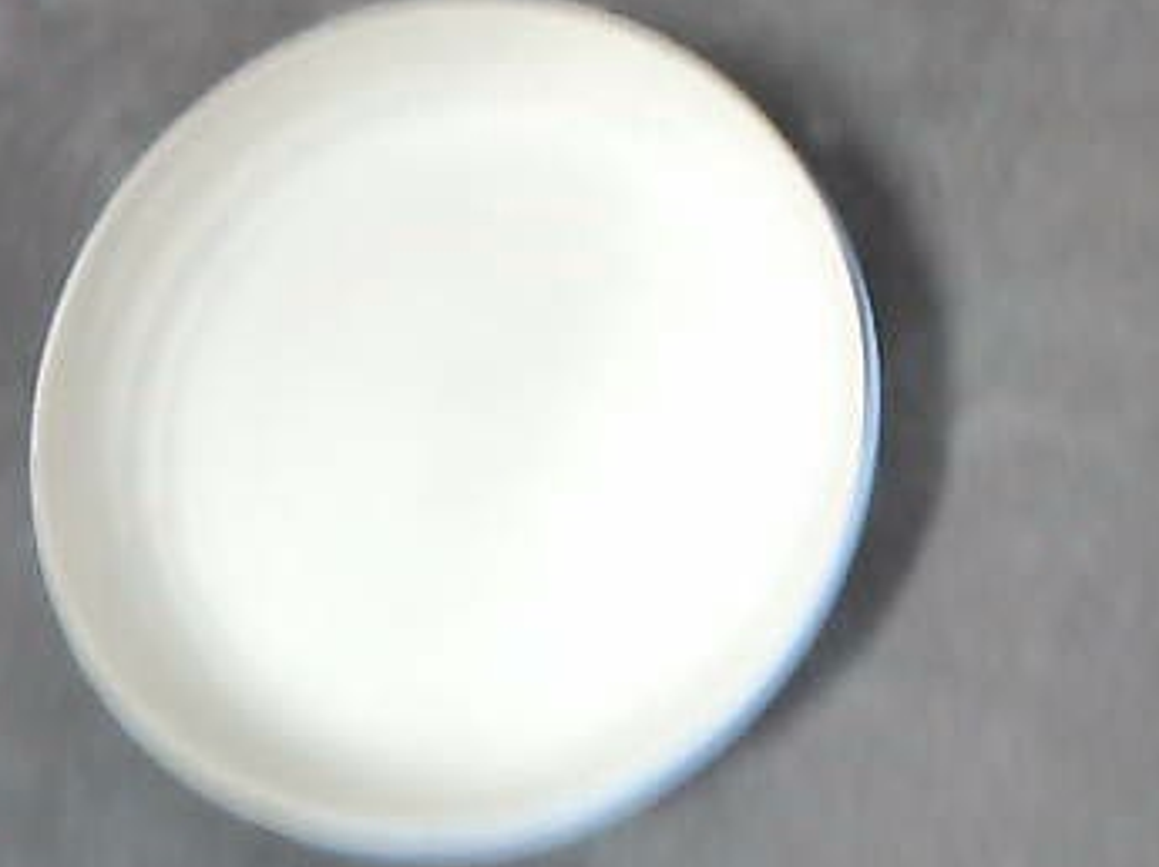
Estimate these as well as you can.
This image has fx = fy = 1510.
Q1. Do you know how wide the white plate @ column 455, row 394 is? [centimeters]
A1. Something like 20.3 centimeters.

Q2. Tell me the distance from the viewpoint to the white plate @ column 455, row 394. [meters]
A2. 0.375 meters.

